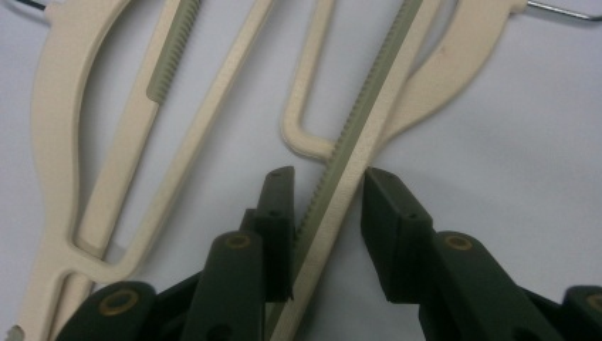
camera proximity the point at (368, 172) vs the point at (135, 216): the point at (368, 172)
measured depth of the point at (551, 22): 11.8 cm
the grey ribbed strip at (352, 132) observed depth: 11.2 cm
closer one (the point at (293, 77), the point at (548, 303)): the point at (548, 303)
